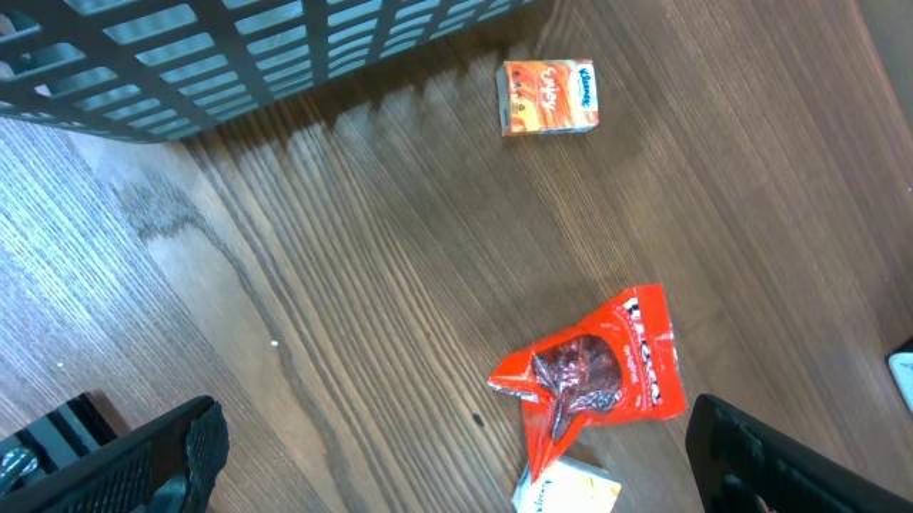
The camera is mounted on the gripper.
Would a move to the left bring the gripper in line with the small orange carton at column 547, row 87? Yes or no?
no
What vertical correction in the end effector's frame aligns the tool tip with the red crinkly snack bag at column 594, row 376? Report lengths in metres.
0.158 m down
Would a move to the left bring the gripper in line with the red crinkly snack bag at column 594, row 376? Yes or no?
no
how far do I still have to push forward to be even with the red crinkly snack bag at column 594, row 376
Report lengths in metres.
0.199 m
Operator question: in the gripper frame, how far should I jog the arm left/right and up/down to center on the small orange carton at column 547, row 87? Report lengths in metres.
0.069 m right, 0.034 m up
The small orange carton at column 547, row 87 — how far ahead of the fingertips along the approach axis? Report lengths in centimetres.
30.1 cm
